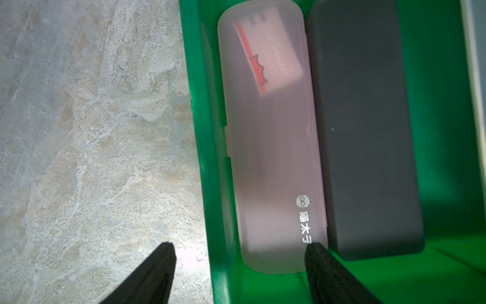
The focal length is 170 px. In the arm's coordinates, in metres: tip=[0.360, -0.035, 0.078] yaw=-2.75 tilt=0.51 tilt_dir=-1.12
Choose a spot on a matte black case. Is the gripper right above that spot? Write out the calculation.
Matte black case: at (375, 224)
Going straight down, the gripper lands at: (242, 221)
Offset right in the picture ≈ 0.104 m
Offset up in the picture ≈ -0.001 m
Picture right, in the arm's axes = (cos(yaw), sin(yaw)) = (cos(-2.75), sin(-2.75)) = (-0.924, -0.382)
Picture up, in the arm's axes = (-sin(yaw), cos(yaw)) = (0.382, -0.924)
Move = offset right × picture right + offset up × picture up = 0.104 × (-0.924, -0.382) + (-0.001) × (0.382, -0.924) = (-0.096, -0.039) m
Target = tip + move = (0.360, -0.035) + (-0.096, -0.039) = (0.264, -0.074) m
Length of the move = √((-0.096)² + (-0.039)²) = 0.104 m
Lined up (within 0.02 m)? 0.104 ≥ 0.02, so no
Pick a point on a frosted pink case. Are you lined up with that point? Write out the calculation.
Frosted pink case: at (272, 148)
Going straight down, the gripper lands at: (242, 221)
Offset right in the picture ≈ 0.025 m
Offset up in the picture ≈ 0.056 m
Picture right, in the arm's axes = (cos(yaw), sin(yaw)) = (cos(-2.75), sin(-2.75)) = (-0.924, -0.382)
Picture up, in the arm's axes = (-sin(yaw), cos(yaw)) = (0.382, -0.924)
Move = offset right × picture right + offset up × picture up = 0.025 × (-0.924, -0.382) + 0.056 × (0.382, -0.924) = (-0.002, -0.061) m
Target = tip + move = (0.360, -0.035) + (-0.002, -0.061) = (0.358, -0.096) m
Length of the move = √((-0.002)² + (-0.061)²) = 0.061 m
Lined up (within 0.02 m)? 0.061 ≥ 0.02, so no
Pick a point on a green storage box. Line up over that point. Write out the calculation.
Green storage box: at (429, 36)
Going straight down, the gripper lands at: (242, 221)
Offset right in the picture ≈ 0.171 m
Offset up in the picture ≈ 0.151 m
Picture right, in the arm's axes = (cos(yaw), sin(yaw)) = (cos(-2.75), sin(-2.75)) = (-0.924, -0.382)
Picture up, in the arm's axes = (-sin(yaw), cos(yaw)) = (0.382, -0.924)
Move = offset right × picture right + offset up × picture up = 0.171 × (-0.924, -0.382) + 0.151 × (0.382, -0.924) = (-0.100, -0.205) m
Target = tip + move = (0.360, -0.035) + (-0.100, -0.205) = (0.260, -0.240) m
Length of the move = √((-0.100)² + (-0.205)²) = 0.228 m
Lined up before the move (within 0.02 m)? 0.228 ≥ 0.02, so no
